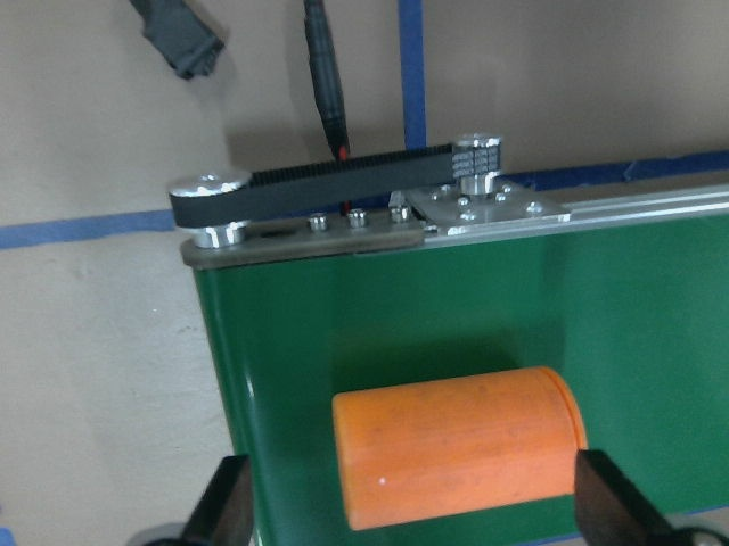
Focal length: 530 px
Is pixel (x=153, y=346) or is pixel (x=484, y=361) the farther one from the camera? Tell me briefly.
For pixel (x=153, y=346) versus pixel (x=484, y=361), the deeper object is pixel (x=153, y=346).
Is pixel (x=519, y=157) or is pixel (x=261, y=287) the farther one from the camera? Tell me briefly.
For pixel (x=519, y=157) versus pixel (x=261, y=287), the deeper object is pixel (x=519, y=157).
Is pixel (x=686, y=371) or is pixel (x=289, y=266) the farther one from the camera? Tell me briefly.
For pixel (x=686, y=371) versus pixel (x=289, y=266), the deeper object is pixel (x=686, y=371).
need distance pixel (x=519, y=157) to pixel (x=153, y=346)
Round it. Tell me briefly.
As the crow flies, pixel (x=519, y=157) to pixel (x=153, y=346) is 20 centimeters.
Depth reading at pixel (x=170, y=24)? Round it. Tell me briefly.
The range from the camera to pixel (x=170, y=24) is 20 centimeters.
